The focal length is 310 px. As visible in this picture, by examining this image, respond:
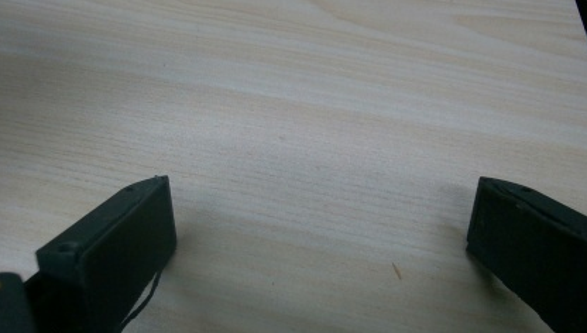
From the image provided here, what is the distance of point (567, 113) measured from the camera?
0.131 m

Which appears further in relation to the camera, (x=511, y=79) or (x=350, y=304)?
(x=511, y=79)

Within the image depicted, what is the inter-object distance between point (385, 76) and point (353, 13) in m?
0.043

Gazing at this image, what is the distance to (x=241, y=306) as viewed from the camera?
94 millimetres

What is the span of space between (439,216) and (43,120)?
15.8 cm

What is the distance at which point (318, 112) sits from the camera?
127 millimetres

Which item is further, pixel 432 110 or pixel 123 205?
pixel 432 110

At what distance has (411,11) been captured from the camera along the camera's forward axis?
0.157 meters

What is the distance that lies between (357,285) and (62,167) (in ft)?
0.376

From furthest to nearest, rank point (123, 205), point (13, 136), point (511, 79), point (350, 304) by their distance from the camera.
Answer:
point (511, 79) → point (13, 136) → point (350, 304) → point (123, 205)

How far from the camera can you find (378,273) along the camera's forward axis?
100mm

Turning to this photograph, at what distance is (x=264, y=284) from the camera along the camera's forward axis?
0.097 meters

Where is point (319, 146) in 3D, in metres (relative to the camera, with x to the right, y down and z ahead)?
(0.010, -0.008, 0.120)

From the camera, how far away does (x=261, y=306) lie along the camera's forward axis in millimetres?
94

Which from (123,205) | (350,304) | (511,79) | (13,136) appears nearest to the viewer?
(123,205)

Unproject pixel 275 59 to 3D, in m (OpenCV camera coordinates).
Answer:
(-0.008, -0.049, 0.140)

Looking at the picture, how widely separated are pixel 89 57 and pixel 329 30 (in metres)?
0.112

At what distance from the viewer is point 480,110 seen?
13.0 cm

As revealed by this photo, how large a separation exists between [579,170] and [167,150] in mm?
160

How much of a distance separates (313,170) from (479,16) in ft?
0.410

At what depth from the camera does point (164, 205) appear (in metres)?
0.079

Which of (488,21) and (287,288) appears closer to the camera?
(287,288)

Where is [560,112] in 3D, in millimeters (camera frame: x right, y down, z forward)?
(115, -23, 132)
